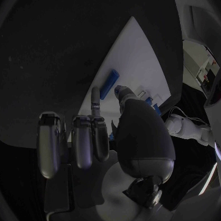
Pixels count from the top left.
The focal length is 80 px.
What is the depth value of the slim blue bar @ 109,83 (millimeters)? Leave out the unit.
120
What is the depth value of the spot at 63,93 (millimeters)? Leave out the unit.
122
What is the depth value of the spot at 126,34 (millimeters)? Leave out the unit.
81
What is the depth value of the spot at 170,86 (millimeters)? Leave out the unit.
237
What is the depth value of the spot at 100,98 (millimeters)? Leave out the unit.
140
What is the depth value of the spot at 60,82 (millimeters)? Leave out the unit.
105
